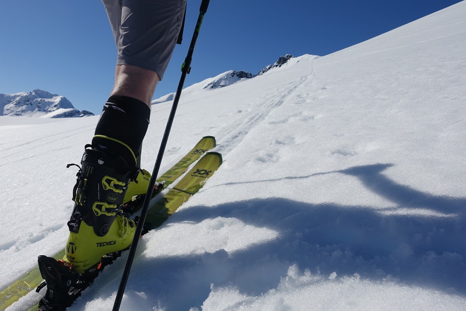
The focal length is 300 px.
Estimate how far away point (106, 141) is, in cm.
70.4
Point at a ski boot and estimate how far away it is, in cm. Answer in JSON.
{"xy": [100, 209], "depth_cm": 73.1}
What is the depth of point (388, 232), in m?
0.636
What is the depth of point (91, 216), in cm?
72.8
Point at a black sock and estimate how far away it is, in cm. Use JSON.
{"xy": [122, 128], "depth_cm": 71.1}
